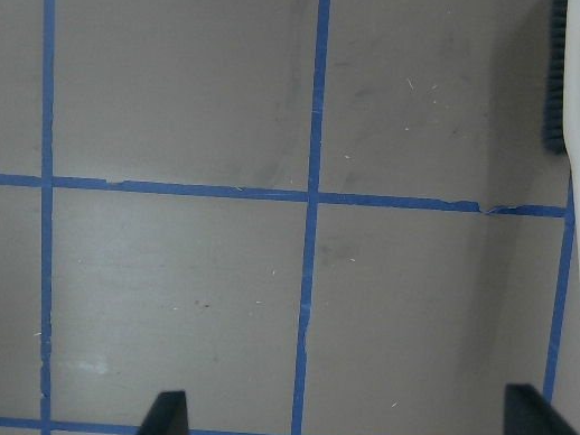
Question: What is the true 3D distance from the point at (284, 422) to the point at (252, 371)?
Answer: roughly 5.9 centimeters

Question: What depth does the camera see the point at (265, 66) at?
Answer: roughly 45.9 centimeters

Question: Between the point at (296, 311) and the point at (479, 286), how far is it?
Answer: roughly 17.2 centimeters

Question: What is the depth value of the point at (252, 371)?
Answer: roughly 49.8 centimeters

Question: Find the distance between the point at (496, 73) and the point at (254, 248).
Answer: roughly 26.6 centimeters

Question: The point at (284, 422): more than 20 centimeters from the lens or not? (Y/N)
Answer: Y

